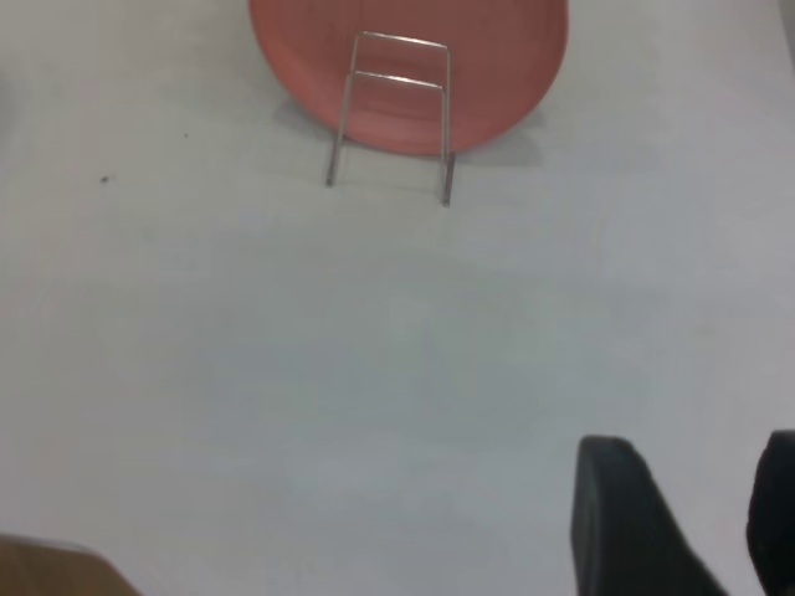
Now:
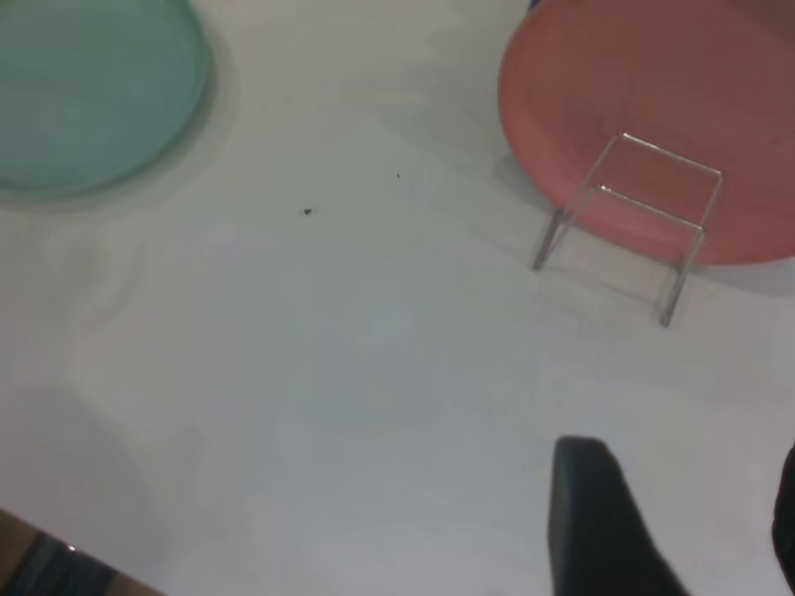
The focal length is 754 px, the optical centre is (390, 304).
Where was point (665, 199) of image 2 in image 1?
[418, 102]
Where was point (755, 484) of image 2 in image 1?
[548, 305]
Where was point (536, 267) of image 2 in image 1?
[328, 183]
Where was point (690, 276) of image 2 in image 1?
[457, 165]
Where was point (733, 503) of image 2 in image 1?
[534, 324]
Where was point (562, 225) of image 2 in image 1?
[343, 148]
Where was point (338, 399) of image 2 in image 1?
[173, 328]
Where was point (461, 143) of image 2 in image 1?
[238, 100]
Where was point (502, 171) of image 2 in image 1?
[280, 116]
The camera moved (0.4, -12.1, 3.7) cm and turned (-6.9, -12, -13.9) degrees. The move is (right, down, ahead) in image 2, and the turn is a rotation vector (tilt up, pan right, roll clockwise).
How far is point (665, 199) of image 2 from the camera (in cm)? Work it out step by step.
In image 1: (418, 102)
Lens distortion: small
Without the rotation = (418, 102) rotated by (6.9, 12, 13.9) degrees = (647, 26)
Parallax in y = 26 - 199 = -173 px
Pixels from centre = 26 - 304 = -278 px
Depth = (focal length × move down - pixels from centre × move ahead) / parallax = (754 × (-12.1) - (-278) × 3.7) / (-173) = (-9123.4 - (-1028.6)) / (-173) = -8094.8 / (-173) = 46.8 cm
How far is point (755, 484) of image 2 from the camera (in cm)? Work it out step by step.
In image 1: (548, 305)
Lens distortion: small
Without the rotation = (548, 305) rotated by (6.9, 12, 13.9) degrees = (729, 272)
Parallax in y = 272 - 484 = -212 px
Pixels from centre = 272 - 304 = -32 px
Depth = (focal length × move down - pixels from centre × move ahead) / parallax = (754 × (-12.1) - (-32) × 3.7) / (-212) = (-9123.4 - (-118.4)) / (-212) = -9005 / (-212) = 42.5 cm
